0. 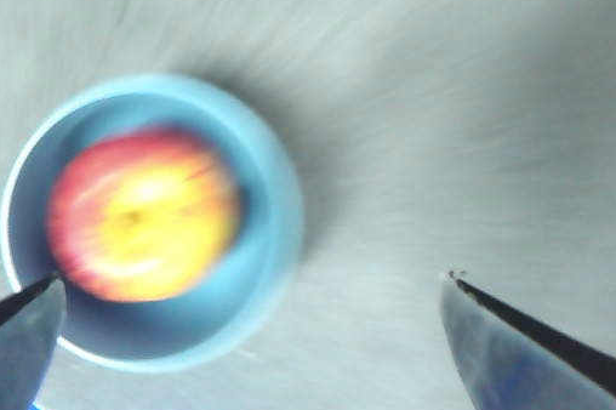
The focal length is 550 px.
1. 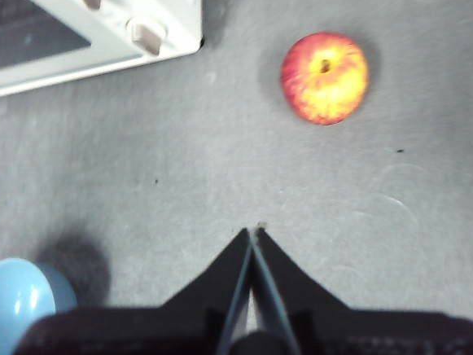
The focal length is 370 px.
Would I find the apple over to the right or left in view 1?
Right.
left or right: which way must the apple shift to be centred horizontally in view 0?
Right.
